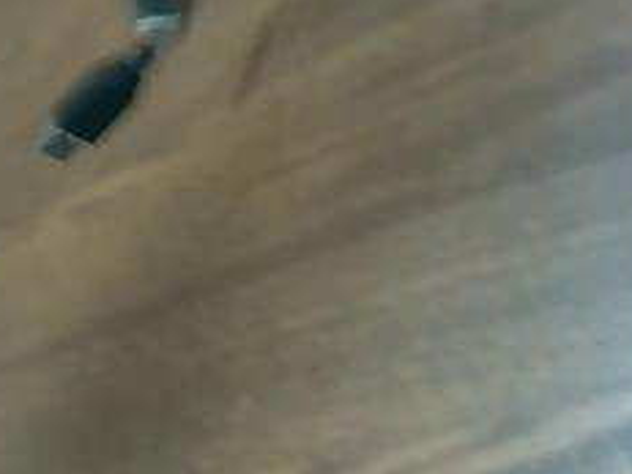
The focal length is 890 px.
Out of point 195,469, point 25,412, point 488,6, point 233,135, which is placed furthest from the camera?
point 25,412

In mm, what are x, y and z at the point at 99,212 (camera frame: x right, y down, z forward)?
(-111, -12, 442)

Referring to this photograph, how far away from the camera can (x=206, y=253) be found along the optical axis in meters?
0.39

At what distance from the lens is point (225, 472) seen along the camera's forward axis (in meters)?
0.36

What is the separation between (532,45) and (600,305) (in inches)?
3.72

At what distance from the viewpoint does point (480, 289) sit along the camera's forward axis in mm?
313

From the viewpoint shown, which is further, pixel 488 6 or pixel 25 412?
pixel 25 412

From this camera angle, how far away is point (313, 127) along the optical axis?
0.37m

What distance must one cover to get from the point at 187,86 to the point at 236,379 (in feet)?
0.48

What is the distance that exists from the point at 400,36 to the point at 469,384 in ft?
0.45

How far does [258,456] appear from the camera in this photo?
0.35 meters

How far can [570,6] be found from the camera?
1.043 ft

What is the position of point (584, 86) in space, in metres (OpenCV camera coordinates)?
(0.085, -0.049, 0.308)

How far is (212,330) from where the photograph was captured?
0.38 meters

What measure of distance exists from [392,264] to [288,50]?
0.373 ft

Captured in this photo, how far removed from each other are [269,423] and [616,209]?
0.15 metres

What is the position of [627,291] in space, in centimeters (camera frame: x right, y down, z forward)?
(9.2, 1.7, 28.4)

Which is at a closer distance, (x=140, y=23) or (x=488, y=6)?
(x=488, y=6)

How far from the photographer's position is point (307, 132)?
0.37 meters

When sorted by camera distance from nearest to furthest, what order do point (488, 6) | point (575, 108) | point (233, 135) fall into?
point (575, 108) < point (488, 6) < point (233, 135)

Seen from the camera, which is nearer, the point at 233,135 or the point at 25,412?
the point at 233,135

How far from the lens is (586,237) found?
0.30 metres

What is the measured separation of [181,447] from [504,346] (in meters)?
0.15
